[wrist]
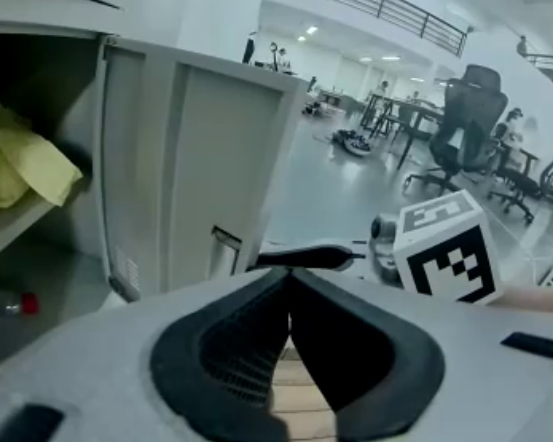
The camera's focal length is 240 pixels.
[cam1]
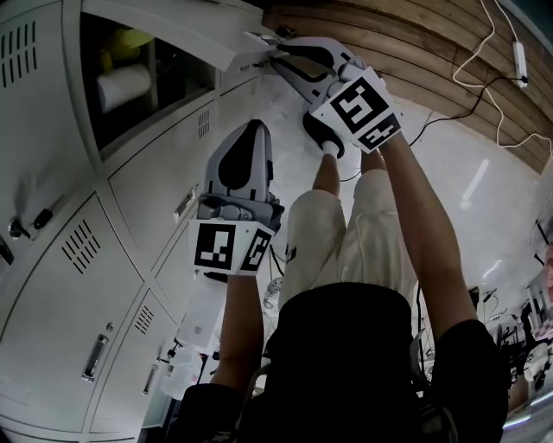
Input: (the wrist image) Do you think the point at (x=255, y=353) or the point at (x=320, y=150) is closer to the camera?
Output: point at (x=255, y=353)
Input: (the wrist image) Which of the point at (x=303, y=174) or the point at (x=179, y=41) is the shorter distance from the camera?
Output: point at (x=179, y=41)
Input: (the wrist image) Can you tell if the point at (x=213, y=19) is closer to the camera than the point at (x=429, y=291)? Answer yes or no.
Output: no
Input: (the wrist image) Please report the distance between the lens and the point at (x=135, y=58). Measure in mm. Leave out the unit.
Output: 186
